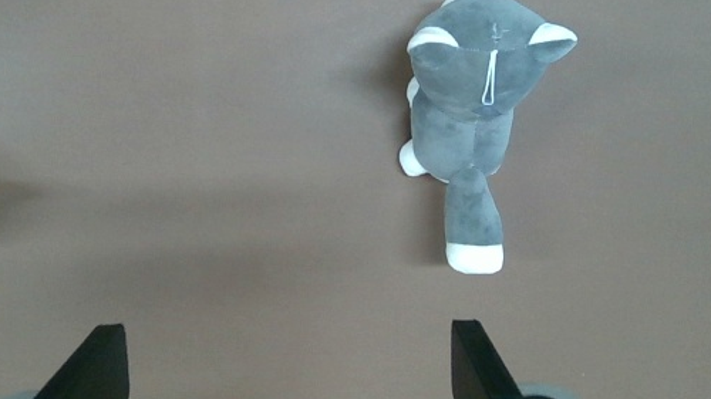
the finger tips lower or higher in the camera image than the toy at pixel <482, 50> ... lower
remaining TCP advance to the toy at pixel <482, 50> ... 30 cm
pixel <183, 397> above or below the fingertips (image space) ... below
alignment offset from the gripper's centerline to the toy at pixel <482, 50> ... right 14 cm; up 9 cm
